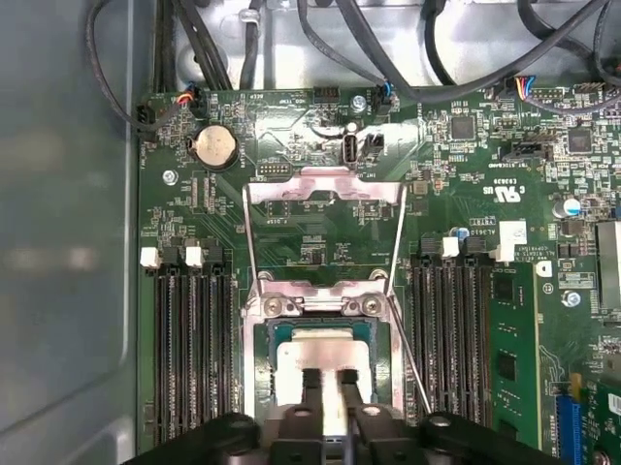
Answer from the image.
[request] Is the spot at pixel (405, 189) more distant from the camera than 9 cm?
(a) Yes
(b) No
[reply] (a)
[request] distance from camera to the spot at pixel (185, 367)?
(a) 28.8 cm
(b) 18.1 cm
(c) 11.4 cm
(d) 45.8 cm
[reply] (b)
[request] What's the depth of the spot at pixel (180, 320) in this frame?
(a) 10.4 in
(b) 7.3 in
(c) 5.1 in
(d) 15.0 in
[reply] (b)
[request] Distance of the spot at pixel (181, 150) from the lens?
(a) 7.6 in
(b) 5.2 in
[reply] (a)
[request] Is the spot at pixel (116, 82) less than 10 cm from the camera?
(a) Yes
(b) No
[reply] (b)
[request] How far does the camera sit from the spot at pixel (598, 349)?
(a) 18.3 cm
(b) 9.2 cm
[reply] (a)
